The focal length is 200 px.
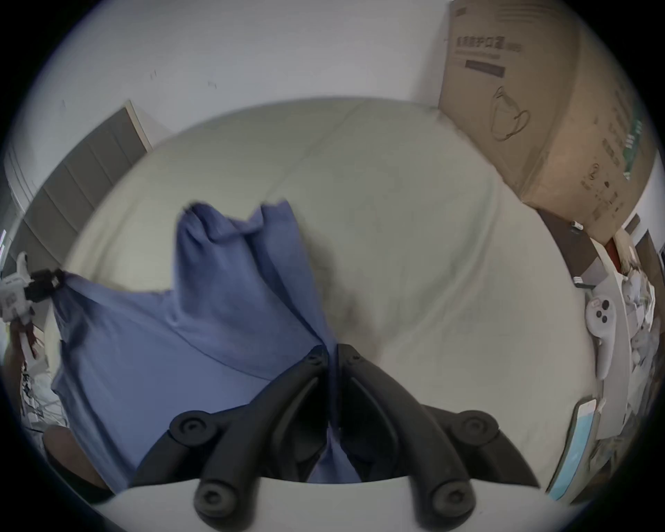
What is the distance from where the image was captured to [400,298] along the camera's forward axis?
0.521ft

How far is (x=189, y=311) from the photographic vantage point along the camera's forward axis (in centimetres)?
15.3

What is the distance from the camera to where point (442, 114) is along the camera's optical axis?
476mm

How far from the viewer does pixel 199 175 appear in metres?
0.313

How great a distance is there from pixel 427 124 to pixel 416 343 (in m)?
0.535

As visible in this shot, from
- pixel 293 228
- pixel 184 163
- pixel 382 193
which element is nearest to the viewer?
pixel 293 228

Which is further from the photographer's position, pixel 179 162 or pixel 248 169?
pixel 179 162

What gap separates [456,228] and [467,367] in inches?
5.94

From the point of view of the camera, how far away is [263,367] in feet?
0.437

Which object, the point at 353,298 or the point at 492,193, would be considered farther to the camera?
the point at 492,193

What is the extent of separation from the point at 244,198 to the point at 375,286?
207 millimetres

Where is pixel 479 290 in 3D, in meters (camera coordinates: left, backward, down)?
(-0.143, -0.156, 0.023)

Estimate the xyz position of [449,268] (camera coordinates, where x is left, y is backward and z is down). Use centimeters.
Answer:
(-11.4, -17.0, 0.3)

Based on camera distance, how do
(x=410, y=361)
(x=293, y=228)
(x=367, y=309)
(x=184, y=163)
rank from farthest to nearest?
(x=184, y=163), (x=293, y=228), (x=367, y=309), (x=410, y=361)

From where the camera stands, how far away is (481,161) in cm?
29.3

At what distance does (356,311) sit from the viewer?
0.156 meters

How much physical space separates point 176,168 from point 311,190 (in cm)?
43.8

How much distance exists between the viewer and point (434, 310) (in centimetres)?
15.1

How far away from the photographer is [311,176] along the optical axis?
257 mm

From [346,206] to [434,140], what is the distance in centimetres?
30.6

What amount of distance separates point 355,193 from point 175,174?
0.454 metres

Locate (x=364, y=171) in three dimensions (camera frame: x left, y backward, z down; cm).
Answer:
(-4.5, -25.6, -13.4)

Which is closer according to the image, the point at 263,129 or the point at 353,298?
the point at 353,298
